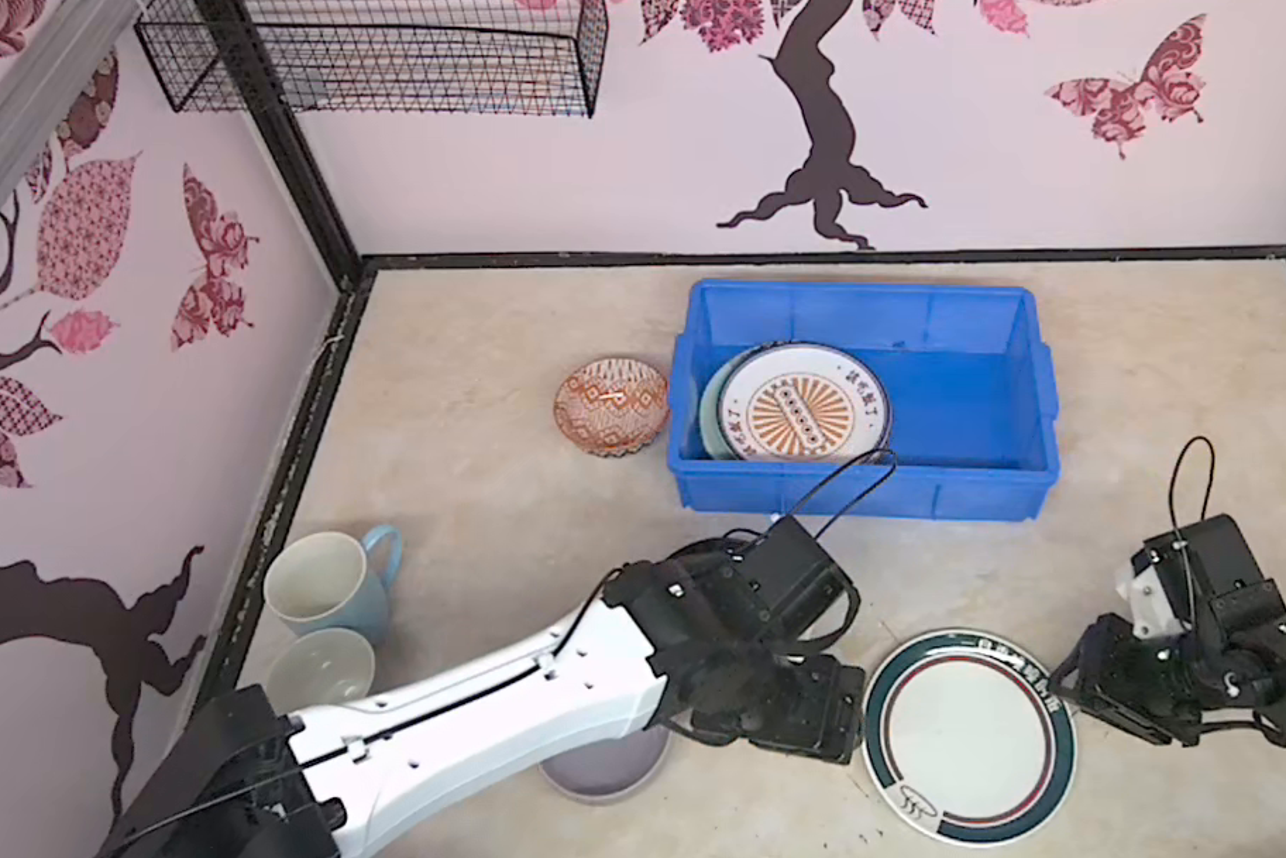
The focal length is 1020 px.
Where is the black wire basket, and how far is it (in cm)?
(251, 28), 99.3 cm
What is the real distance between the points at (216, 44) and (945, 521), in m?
0.847
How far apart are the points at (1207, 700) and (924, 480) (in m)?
0.318
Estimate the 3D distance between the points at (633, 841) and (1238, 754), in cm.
51.2
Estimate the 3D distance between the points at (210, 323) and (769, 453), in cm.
56.2
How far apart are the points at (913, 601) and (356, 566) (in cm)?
49.5
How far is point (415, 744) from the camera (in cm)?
46.2
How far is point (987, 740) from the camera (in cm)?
86.8
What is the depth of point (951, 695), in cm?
89.2
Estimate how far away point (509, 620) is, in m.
0.951
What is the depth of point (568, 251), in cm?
127.2
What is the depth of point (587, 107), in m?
0.885
